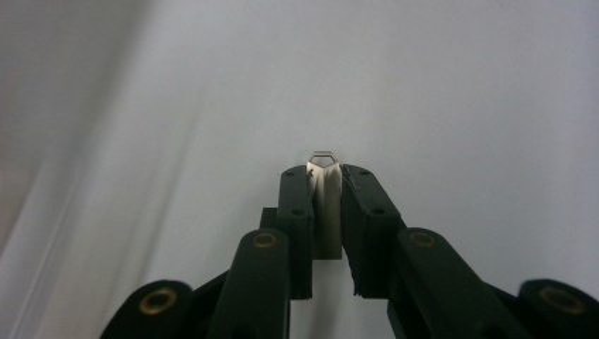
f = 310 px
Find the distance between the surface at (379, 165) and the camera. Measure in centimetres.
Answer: The camera is 12.2 centimetres from the surface at (379, 165).
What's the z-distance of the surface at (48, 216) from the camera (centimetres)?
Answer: That's 12.4 centimetres.
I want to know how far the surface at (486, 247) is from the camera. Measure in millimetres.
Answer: The camera is 114 millimetres from the surface at (486, 247).
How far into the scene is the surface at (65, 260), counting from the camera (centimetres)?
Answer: It's about 12.0 centimetres away.
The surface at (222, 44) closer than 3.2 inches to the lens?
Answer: Nope.
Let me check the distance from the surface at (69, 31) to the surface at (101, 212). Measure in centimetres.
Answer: About 8.8 centimetres apart.
